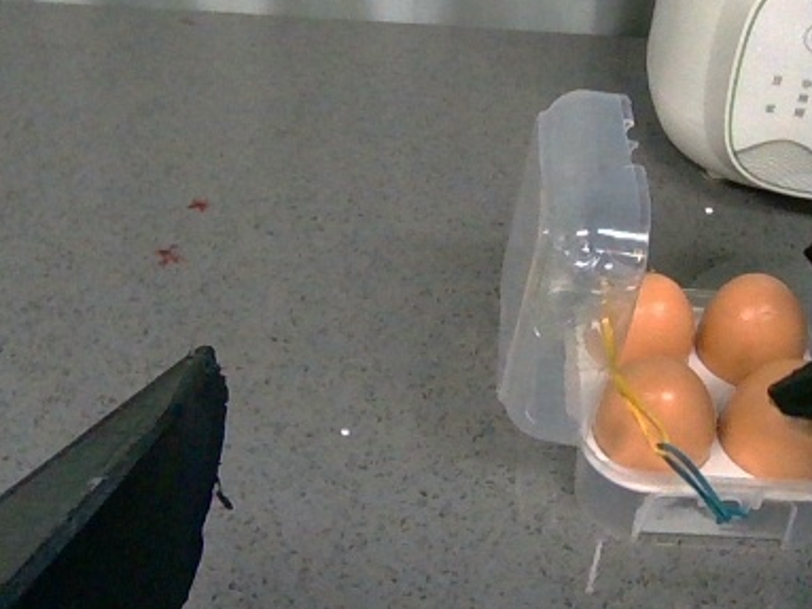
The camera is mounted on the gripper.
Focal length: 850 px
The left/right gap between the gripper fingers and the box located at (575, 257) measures 0.015 metres right.
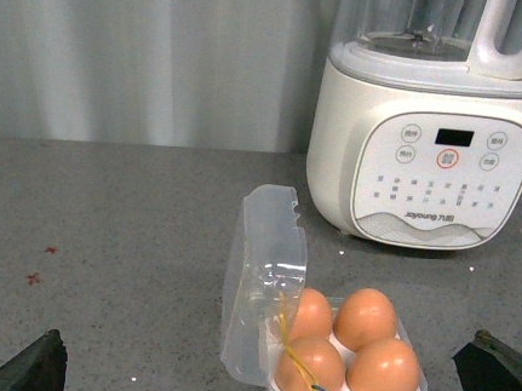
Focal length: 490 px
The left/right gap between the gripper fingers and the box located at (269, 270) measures 0.017 metres right.
